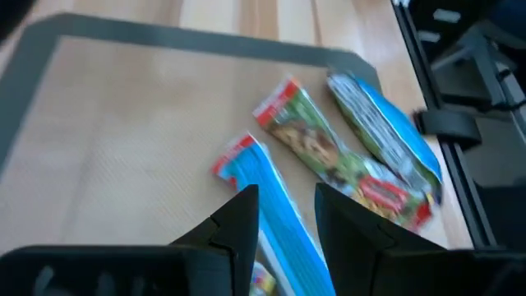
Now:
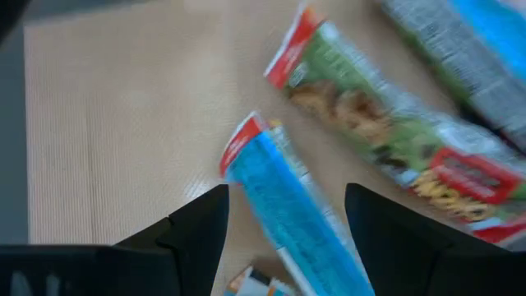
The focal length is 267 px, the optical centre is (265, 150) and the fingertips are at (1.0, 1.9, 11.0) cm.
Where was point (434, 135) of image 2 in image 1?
[362, 166]
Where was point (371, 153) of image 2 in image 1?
[325, 172]
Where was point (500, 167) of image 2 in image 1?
[400, 190]
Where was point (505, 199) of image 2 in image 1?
[402, 210]
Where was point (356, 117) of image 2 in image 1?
[318, 146]
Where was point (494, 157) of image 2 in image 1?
[396, 184]
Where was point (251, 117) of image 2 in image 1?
[247, 133]
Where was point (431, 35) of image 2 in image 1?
[359, 111]
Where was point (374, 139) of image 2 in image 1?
[328, 162]
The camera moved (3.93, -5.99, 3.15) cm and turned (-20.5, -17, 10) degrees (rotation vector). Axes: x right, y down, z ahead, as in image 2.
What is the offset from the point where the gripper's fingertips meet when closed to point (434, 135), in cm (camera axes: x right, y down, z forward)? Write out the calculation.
Match in image 1: (362, 166)
Lens distortion: small
With the camera's turn undone = (362, 166) rotated by (20.5, 17, -10) degrees = (469, 31)
Shift in y = 31 - 135 = -104 px
Pixels from centre = 31 - 150 = -119 px
Depth = (focal length * move down - pixels from centre * move ahead) / shift = (267 * (-5.99) - (-119) * 3.15) / (-104) = (-1599.33 - (-374.85)) / (-104) = -1224.48 / (-104) = 11.8 cm
Right of the camera = (x - centre x) * depth / focal length = (434 - 265) * 11.8 / 267 = 7.5 cm
Down from the camera = (y - centre y) * depth / focal length = (135 - 150) * 11.8 / 267 = -0.7 cm
Offset = (right, down, depth) - fingertips = (7.5, -0.7, 11.8) - (1.0, 1.9, 11.0) = (6.5, -2.6, 0.8) cm
Is that point where the fingertips would close? no
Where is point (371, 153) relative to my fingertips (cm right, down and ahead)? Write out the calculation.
Match in image 1: (325, 172)
Lens distortion: small
With the camera's turn undone = (325, 172) rotated by (20.5, 17, -10) degrees = (417, 50)
Shift in y = 50 - 153 = -103 px
Pixels from centre = 50 - 150 = -100 px
Depth = (focal length * move down - pixels from centre * move ahead) / shift = (267 * (-5.99) - (-100) * 3.15) / (-103) = (-1599.33 - (-315)) / (-103) = -1284.33 / (-103) = 12.5 cm
Right of the camera = (x - centre x) * depth / focal length = (371 - 265) * 12.5 / 267 = 5.0 cm
Down from the camera = (y - centre y) * depth / focal length = (153 - 150) * 12.5 / 267 = 0.1 cm
Offset = (right, down, depth) - fingertips = (5.0, 0.1, 12.5) - (1.0, 1.9, 11.0) = (4.0, -1.8, 1.5) cm
Is that point where the fingertips would close? no
